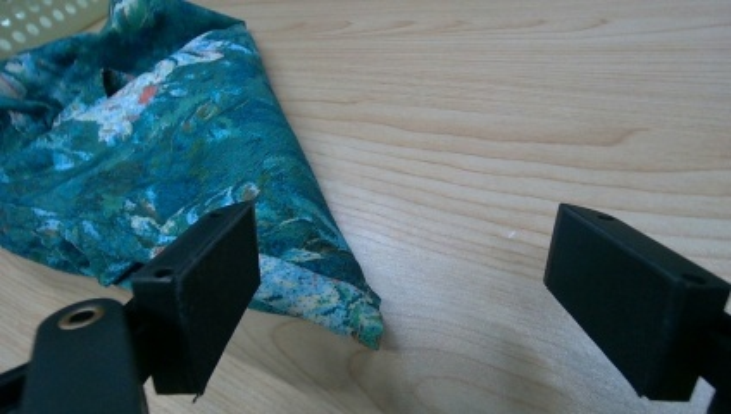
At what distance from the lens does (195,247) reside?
0.230ft

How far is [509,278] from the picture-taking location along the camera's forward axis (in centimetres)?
12.6

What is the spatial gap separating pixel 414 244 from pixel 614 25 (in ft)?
0.598

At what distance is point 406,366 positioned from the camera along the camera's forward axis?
0.115 metres

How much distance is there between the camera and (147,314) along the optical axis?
0.062 metres

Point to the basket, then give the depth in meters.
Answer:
[33,18], 0.367 meters

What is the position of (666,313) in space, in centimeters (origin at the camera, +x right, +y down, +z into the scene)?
(4.7, 1.7, 5.9)

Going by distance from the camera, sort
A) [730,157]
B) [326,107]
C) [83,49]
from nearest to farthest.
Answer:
[730,157]
[326,107]
[83,49]

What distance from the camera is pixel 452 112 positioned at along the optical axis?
0.189 metres

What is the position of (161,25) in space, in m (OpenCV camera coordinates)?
(-0.150, -0.133, 0.273)

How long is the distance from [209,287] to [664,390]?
0.080m

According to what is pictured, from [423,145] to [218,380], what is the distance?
127mm

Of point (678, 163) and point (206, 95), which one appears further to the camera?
point (206, 95)

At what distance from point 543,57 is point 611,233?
0.545 feet

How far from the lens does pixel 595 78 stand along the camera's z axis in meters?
0.184

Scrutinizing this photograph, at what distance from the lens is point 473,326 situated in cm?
11.9

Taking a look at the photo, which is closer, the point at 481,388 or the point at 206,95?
the point at 481,388

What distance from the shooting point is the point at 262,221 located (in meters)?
0.122
